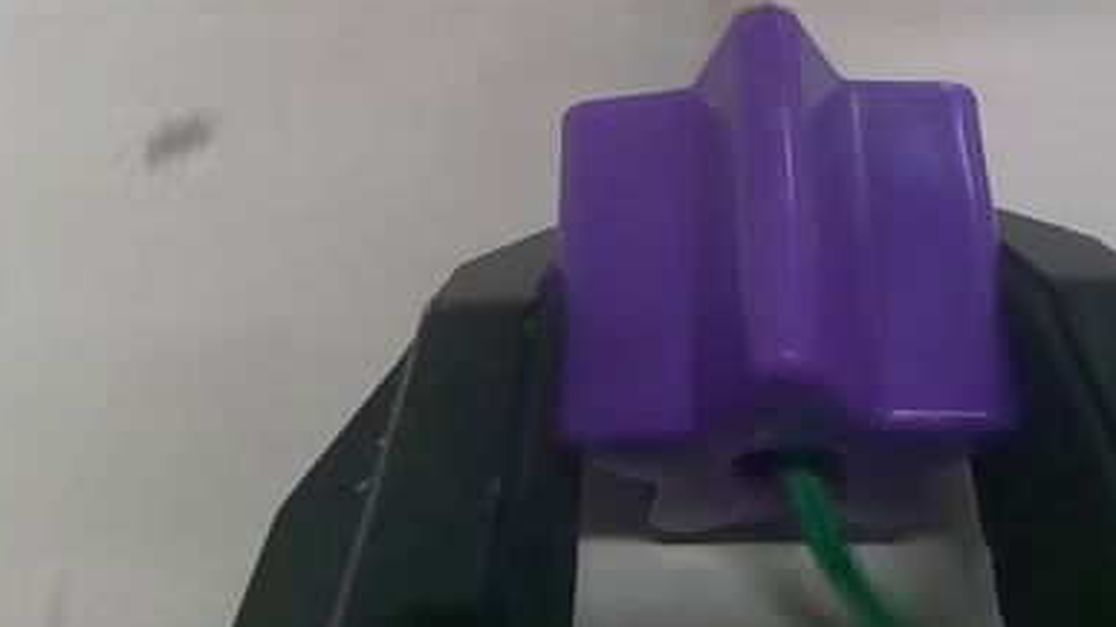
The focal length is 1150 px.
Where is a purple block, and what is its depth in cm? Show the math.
Pixel: (773, 223)
Edge pixels: (771, 9), (790, 451)
Apparent size = sqrt((790 - 771)^2 + (451 - 9)^2) = 442 px
Actual size: about 3.1 cm
Distance = focal length * actual size / apparent size = 1150 * 3.1 / 442 = 8.1 cm
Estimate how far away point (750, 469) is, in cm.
7.8
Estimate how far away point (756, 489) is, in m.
0.08
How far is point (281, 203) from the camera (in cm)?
11.2
